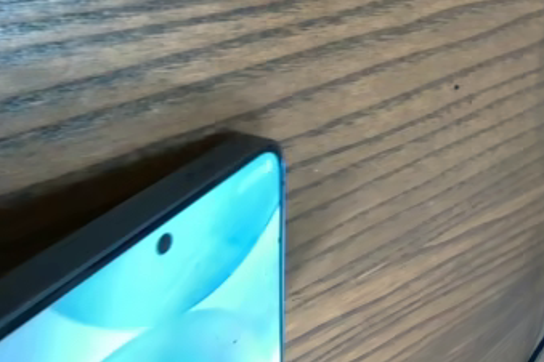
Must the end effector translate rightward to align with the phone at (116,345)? no
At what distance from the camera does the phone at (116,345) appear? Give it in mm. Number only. 83
